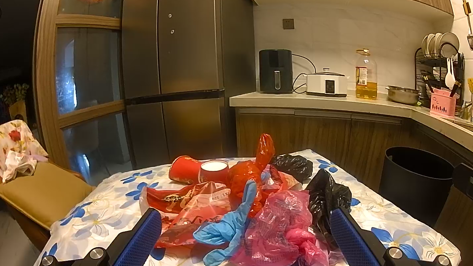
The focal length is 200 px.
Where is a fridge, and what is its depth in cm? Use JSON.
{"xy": [188, 56], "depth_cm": 91.1}
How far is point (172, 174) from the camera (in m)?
0.464
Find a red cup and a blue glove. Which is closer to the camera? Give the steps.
Red cup: pixel (184, 169), depth ≈ 45.7 cm
Blue glove: pixel (228, 229), depth ≈ 25.1 cm
Comparison: 25.1 < 45.7
Closer to the camera: blue glove
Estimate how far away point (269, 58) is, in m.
1.209
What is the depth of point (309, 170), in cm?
45.8
